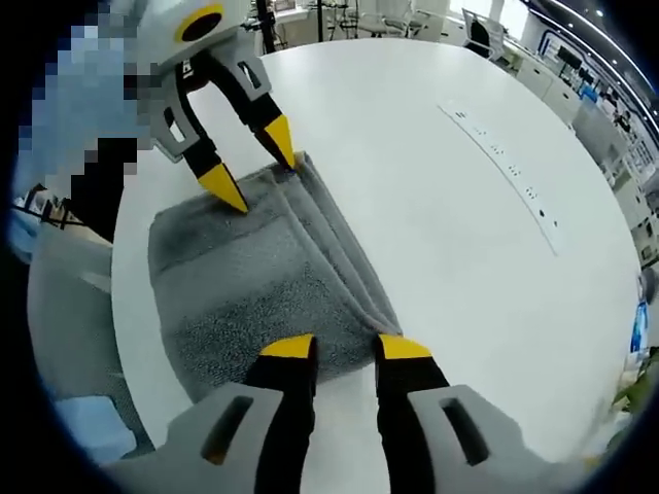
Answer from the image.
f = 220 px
Distance of the grey towel at 247,278 relative to the white round table at 434,238?
Options: 34.7 cm | 16.1 cm
16.1 cm

Distance of the surface at 306,215 relative to the surface at 467,126?
Options: 29.2 cm | 12.4 cm | 44.7 cm | 19.1 cm
29.2 cm

Distance of the surface at 193,334 relative to the surface at 222,309?
Options: 4.7 cm | 3.3 cm | 6.7 cm | 9.5 cm
3.3 cm

Distance of the surface at 440,135 relative to the surface at 232,155?
Options: 27.6 cm | 15.9 cm | 9.2 cm
27.6 cm

